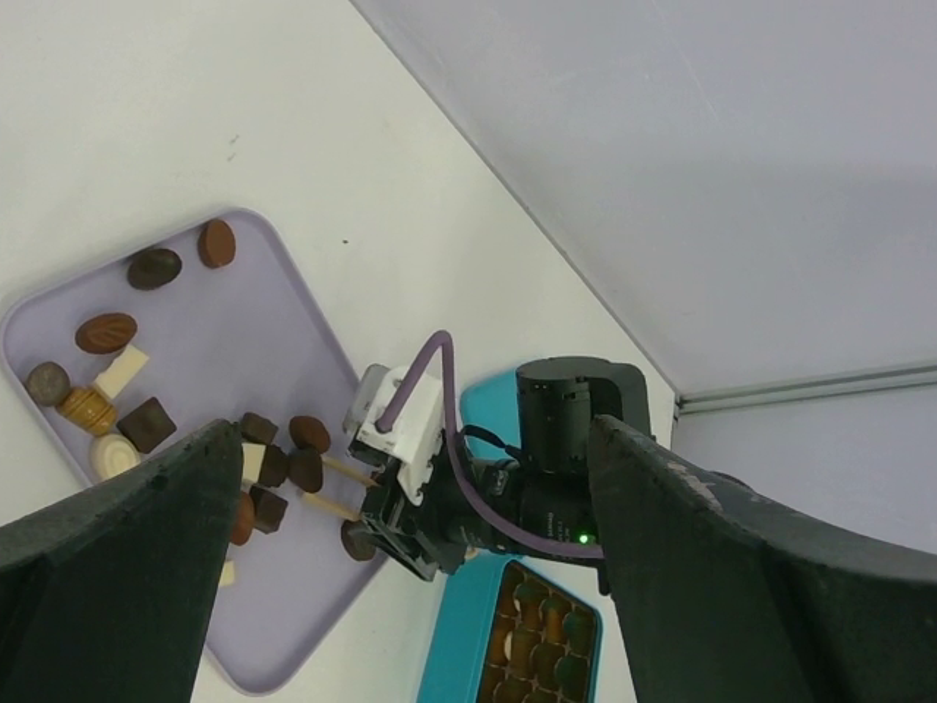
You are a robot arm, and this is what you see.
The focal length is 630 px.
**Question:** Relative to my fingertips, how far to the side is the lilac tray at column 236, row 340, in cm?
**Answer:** left: 13.4 centimetres

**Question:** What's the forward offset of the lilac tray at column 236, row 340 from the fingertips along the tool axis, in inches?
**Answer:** about 8.9 inches

